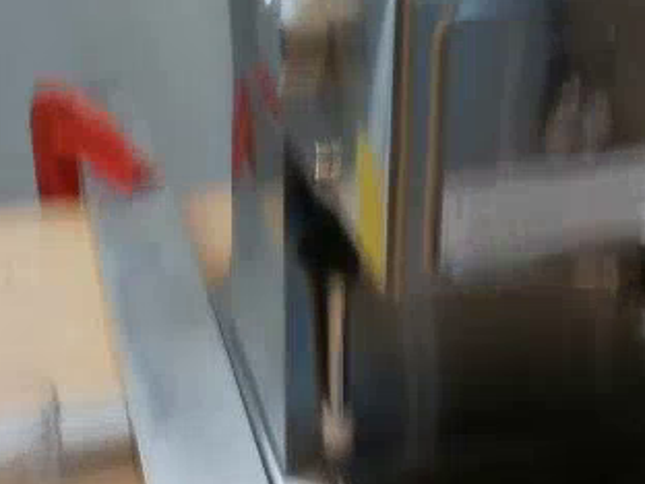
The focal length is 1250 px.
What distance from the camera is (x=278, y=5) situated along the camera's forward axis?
0.372m

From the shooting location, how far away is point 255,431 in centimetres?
55.4

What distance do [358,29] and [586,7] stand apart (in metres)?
0.060

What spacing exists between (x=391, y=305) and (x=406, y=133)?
0.543 ft

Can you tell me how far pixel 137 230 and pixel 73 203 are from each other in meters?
0.134

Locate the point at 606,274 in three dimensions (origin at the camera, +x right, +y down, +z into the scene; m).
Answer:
(0.091, 0.010, 0.405)

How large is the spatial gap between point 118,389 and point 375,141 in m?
0.321

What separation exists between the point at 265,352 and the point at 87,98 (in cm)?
32.8

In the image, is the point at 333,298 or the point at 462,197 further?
the point at 333,298

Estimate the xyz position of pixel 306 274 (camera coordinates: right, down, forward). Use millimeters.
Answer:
(-6, 12, 465)

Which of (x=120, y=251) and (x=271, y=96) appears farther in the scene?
(x=120, y=251)

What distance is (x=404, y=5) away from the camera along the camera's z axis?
0.997 feet

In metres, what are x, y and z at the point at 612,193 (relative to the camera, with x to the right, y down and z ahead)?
(0.079, -0.013, 0.345)

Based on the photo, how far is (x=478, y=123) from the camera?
0.323 m

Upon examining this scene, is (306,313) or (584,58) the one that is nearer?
(584,58)

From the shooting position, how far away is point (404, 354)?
1.618ft

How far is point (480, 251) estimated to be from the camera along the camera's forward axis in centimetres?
34.4

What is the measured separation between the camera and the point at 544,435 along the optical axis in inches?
21.17

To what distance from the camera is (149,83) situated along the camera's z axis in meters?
1.224

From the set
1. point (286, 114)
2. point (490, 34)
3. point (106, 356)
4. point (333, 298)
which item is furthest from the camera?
point (106, 356)

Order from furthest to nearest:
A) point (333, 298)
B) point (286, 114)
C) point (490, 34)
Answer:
point (333, 298) → point (286, 114) → point (490, 34)

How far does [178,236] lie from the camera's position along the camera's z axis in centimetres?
69.0

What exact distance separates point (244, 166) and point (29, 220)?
0.304m
